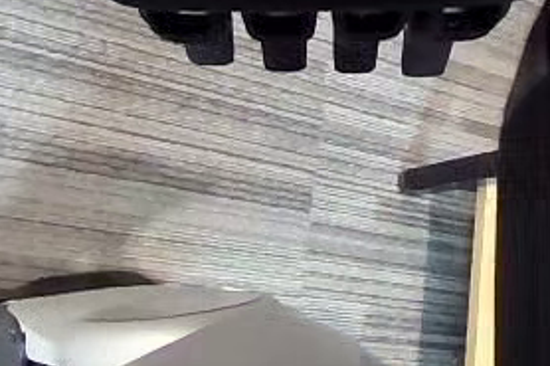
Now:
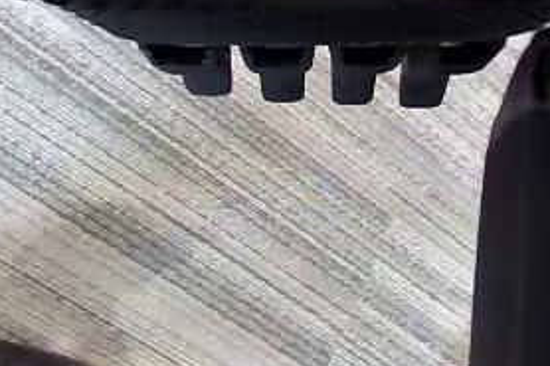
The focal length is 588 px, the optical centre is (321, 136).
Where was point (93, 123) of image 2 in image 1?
[36, 77]
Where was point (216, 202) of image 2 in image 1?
[172, 107]
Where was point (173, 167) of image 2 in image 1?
[121, 90]
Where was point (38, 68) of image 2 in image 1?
out of view
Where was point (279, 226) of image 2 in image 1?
[234, 108]
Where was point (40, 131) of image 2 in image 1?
out of view
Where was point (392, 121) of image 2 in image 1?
out of view
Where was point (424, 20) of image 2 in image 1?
on the gripper
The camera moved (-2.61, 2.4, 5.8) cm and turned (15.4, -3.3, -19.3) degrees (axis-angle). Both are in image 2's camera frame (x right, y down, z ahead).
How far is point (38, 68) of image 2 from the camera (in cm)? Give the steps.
Match in image 1: out of view, so can't triangulate
Estimated depth ≈ 41.2 cm
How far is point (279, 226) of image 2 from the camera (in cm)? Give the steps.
Match in image 1: (234, 108)
Lens distortion: small
With the camera's turn undone = (234, 108) rotated by (-15.4, 3.3, 19.3) degrees = (254, 243)
Disparity in x = 254 − 279 = -25 px
Pixels from centre = 254 − 321 = -67 px
Depth = (focal length × move right − pixels from centre × move ahead) ÷ disparity = (588 × (-2.61) − (-67) × 5.8) ÷ (-25) = (-1534.68 − (-388.6)) ÷ (-25) = -1146.08 ÷ (-25) = 45.8 cm
